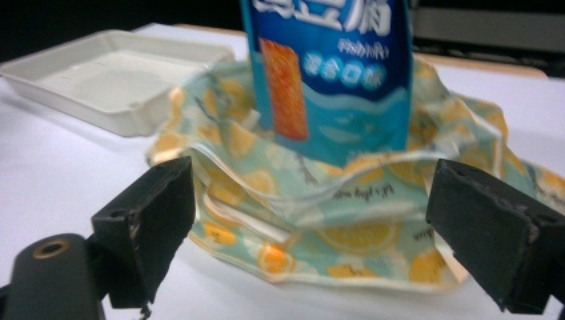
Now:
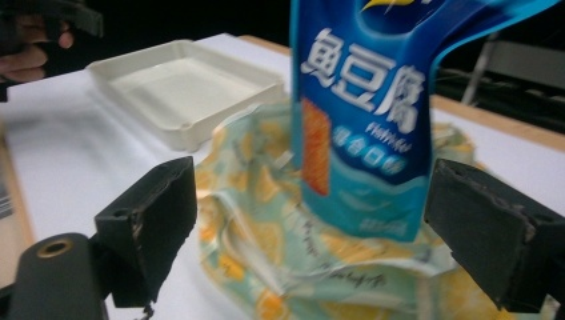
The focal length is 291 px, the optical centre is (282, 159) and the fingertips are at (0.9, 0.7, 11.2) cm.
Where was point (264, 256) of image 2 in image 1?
[260, 192]
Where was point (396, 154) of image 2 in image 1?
[376, 63]
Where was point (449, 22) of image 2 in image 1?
out of view
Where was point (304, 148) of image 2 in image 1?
[273, 97]
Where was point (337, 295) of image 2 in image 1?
[348, 215]
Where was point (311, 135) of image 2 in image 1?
[279, 77]
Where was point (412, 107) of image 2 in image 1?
[386, 4]
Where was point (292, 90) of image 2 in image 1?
[249, 38]
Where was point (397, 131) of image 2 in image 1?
[375, 36]
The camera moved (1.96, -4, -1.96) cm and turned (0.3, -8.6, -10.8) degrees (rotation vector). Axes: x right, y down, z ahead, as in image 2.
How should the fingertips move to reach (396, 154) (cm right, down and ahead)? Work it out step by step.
In image 1: (376, 63)
Lens distortion: small
With the camera's turn undone = (376, 63) rotated by (-0.3, 8.6, 10.8) degrees = (444, 83)
Parallax in y = 83 − 154 = -71 px
Pixels from centre = 83 − 159 = -76 px
Depth = (focal length × move down − pixels from centre × move ahead) / parallax = (291 × (-4) − (-76) × (-1.96)) / (-71) = (-1164 − 148.96) / (-71) = -1312.96 / (-71) = 18.5 cm
Right of the camera = (x − centre x) × depth / focal length = (396 − 282) × 18.5 / 291 = 7.2 cm
Down from the camera = (y − centre y) × depth / focal length = (154 − 159) × 18.5 / 291 = -0.3 cm
From the fingertips = (right, down, depth) − fingertips = (7.2, -0.3, 18.5) − (0.9, 0.7, 11.2) = (6.3, -1.0, 7.3) cm
Would the fingertips close on that exact spot? no
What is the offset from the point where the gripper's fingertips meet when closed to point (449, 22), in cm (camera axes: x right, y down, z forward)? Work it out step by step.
In image 1: out of view, so can't triangulate
Estimated depth ≈ 15.3 cm
Right of the camera ≈ 8.9 cm
Down from the camera ≈ -7.3 cm
From the fingertips = (right, down, depth) − fingertips = (8.9, -7.3, 15.3) − (0.9, 0.7, 11.2) = (8.0, -8.0, 4.1) cm
Would the fingertips close on that exact spot? no
